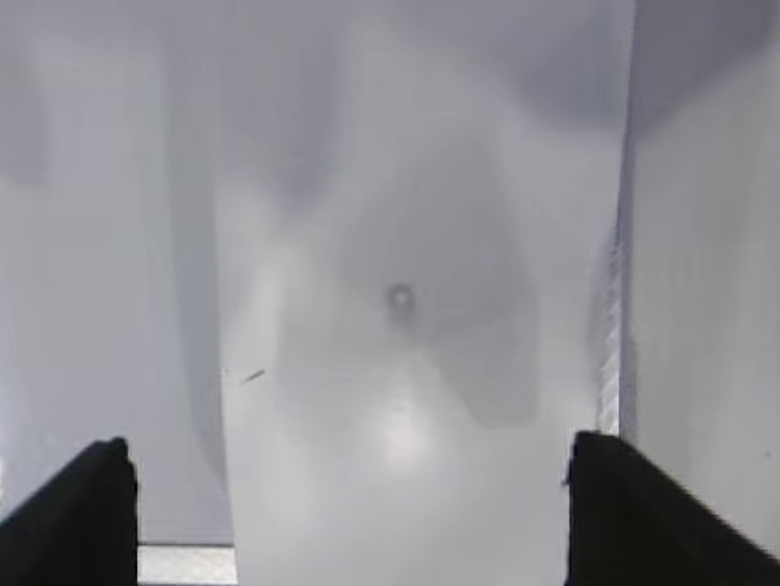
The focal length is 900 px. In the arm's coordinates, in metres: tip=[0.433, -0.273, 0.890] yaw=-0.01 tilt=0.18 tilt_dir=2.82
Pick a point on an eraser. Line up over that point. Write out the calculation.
Eraser: at (416, 266)
Going straight down, the gripper lands at: (370, 405)
Gap right in the picture ≈ 0.006 m
Gap up in the picture ≈ 0.024 m
Picture right, in the arm's axes = (cos(yaw), sin(yaw)) = (cos(-0.01), sin(-0.01)) = (1.000, -0.010)
Picture up, in the arm's axes = (-sin(yaw), cos(yaw)) = (0.010, 1.000)
Move = gap right * picture right + gap up * picture up = 0.006 * (1.000, -0.010) + 0.024 * (0.010, 1.000) = (0.006, 0.024) m
Goal = tip + move = (0.433, -0.273) + (0.006, 0.024) = (0.439, -0.249) m
Length of the move = sqrt(0.006^2 + 0.024^2) = 0.025 m
Lined up already (within 0.02 m)? 0.025 >= 0.02, so no
